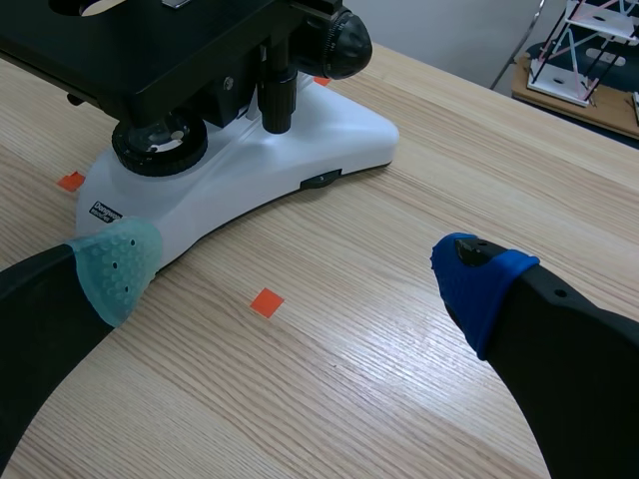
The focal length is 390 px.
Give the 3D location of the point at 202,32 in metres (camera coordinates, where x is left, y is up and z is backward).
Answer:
(0.058, 0.095, -0.180)

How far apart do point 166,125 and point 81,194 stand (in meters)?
0.08

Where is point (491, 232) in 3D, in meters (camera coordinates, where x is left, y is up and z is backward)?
(-0.158, 0.005, -0.372)

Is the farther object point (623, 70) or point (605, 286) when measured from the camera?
point (623, 70)

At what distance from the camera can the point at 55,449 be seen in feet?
0.79

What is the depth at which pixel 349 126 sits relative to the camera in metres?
0.36

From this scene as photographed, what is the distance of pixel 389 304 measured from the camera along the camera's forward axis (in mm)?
319

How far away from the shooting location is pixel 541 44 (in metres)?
1.12

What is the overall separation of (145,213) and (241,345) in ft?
0.38

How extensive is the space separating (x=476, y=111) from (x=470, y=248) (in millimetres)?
432

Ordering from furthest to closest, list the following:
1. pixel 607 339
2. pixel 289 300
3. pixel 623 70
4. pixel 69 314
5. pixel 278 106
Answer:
pixel 623 70, pixel 289 300, pixel 278 106, pixel 69 314, pixel 607 339

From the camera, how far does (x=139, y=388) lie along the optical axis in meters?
0.26

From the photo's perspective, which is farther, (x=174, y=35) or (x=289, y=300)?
(x=289, y=300)

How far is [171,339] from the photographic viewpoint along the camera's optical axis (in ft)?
0.94

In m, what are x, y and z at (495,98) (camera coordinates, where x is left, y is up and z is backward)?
(-0.218, 0.179, -0.499)

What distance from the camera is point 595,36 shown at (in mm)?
1017

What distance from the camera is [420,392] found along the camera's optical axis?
0.28 meters

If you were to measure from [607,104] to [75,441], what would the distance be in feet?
4.35

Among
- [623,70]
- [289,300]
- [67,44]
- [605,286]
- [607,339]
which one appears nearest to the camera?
[607,339]

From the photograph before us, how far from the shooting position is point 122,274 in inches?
4.07

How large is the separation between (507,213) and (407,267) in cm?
13.0

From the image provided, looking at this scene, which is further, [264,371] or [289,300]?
[289,300]

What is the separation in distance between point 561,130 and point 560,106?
0.68m
